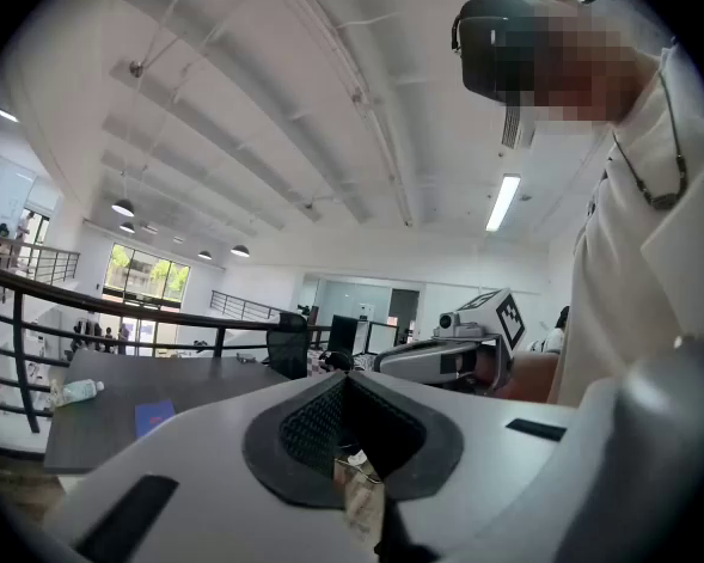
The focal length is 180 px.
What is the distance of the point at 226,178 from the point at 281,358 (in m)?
4.21

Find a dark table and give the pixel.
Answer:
[112, 438]

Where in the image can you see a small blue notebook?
(153, 416)

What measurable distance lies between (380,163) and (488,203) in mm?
1990

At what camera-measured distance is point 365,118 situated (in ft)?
5.39

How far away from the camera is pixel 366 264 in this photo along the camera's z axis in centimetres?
411.2

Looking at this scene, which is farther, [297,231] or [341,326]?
[297,231]

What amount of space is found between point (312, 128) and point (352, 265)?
9.455 feet

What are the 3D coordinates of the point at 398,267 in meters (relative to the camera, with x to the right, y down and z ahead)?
(0.994, -0.308, 3.781)

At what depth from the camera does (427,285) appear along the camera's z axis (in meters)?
3.45

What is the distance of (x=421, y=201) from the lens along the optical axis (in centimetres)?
309.0

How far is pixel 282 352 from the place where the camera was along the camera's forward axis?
1.43 metres

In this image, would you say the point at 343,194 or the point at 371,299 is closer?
the point at 343,194

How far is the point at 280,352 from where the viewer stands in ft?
4.64

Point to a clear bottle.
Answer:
[79,392]

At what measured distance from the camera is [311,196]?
149.45 inches

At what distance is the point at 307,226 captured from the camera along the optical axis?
5.07m

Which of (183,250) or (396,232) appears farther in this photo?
(183,250)

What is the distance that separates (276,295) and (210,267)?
3.69 m

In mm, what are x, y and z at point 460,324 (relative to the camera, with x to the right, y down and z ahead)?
(128, 50, 192)
